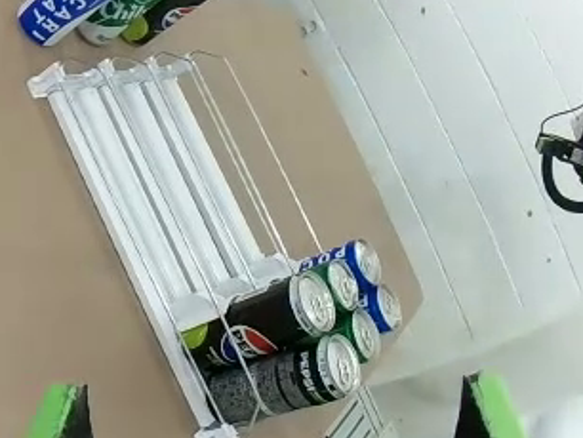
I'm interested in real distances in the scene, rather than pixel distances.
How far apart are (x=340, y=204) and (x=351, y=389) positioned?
51.2 cm

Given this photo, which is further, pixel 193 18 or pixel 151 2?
pixel 193 18

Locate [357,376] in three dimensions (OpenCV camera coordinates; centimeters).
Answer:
(5.9, 13.6, 58.9)

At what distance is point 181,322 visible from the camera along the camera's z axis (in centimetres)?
63.8

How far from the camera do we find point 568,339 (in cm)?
200.5

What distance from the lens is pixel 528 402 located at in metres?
2.118

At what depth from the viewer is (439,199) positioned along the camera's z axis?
2.139 metres

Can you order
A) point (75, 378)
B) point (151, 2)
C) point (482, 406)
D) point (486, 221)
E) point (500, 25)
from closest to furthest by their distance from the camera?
point (482, 406), point (75, 378), point (151, 2), point (500, 25), point (486, 221)

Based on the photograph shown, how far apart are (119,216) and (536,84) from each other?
1.612 m

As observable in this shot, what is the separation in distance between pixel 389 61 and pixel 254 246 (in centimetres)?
145.7

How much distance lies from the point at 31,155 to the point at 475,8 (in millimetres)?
1695

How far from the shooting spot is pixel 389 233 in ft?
3.908

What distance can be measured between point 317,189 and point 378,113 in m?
1.213

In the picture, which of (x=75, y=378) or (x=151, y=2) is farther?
(x=151, y=2)

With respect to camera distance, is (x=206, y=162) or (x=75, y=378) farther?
(x=206, y=162)

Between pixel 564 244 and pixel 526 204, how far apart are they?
0.167 meters

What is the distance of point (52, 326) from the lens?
0.518 metres

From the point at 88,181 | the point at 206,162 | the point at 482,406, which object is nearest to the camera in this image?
the point at 482,406

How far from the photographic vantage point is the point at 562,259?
1977mm

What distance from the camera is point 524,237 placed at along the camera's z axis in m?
2.024

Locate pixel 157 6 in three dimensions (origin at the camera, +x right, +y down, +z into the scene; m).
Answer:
(-0.141, -0.229, 0.708)

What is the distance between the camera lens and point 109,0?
0.647 m

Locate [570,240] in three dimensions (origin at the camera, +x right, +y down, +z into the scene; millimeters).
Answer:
(836, 72, 1951)
